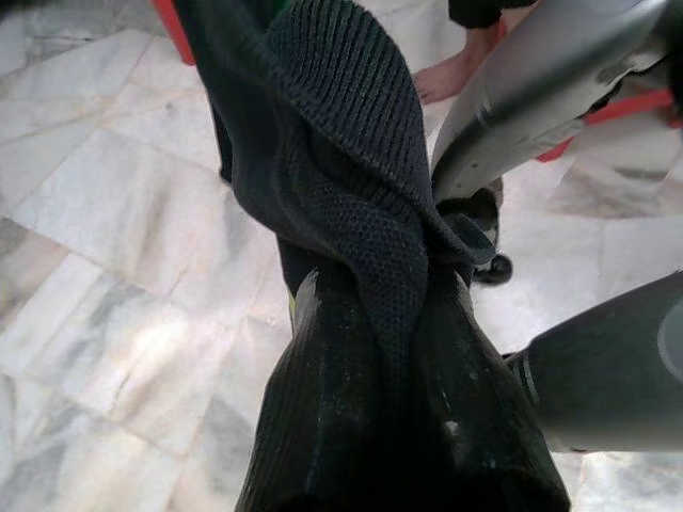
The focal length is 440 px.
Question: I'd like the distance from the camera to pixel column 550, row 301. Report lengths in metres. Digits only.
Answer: 0.806

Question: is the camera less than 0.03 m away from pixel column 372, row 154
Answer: No.

